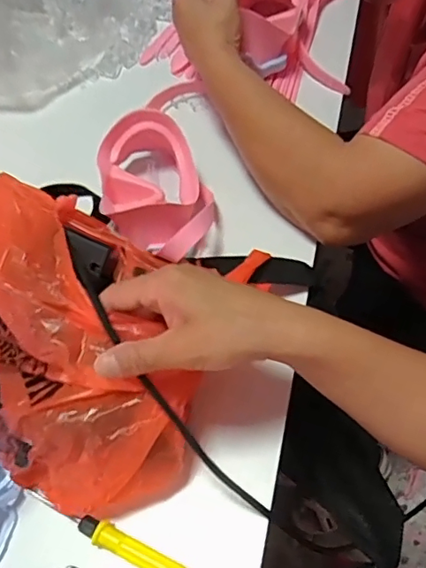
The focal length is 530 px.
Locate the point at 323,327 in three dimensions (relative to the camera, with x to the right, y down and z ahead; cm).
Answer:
(7.2, 2.9, 34.0)

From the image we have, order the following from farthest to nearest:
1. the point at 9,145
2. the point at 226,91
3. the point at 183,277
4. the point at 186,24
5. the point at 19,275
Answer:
1. the point at 9,145
2. the point at 186,24
3. the point at 226,91
4. the point at 19,275
5. the point at 183,277

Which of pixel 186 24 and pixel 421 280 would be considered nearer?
pixel 186 24

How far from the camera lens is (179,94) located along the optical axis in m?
0.653

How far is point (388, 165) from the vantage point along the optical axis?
455 mm

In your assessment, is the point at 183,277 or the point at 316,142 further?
the point at 316,142

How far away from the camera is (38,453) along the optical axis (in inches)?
14.12

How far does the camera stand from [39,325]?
35.9 centimetres

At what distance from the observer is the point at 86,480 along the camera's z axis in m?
0.359

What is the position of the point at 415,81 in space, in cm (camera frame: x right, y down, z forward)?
(17.8, -17.4, 47.3)

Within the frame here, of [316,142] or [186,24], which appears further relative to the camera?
[186,24]

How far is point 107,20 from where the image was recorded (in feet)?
2.390

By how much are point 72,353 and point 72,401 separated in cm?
3.1

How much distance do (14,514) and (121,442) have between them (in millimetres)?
123

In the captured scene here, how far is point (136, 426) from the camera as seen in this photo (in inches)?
13.74

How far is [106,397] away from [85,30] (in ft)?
1.797

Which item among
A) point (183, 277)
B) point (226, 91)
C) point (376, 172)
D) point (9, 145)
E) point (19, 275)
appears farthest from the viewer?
point (9, 145)

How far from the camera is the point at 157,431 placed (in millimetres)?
354

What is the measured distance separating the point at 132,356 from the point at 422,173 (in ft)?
0.975

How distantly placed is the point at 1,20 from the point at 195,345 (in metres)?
0.556

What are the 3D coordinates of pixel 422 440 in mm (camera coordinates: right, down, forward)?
(145, 108, 344)

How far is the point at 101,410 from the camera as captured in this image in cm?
35.0

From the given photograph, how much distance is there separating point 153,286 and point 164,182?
0.887 feet
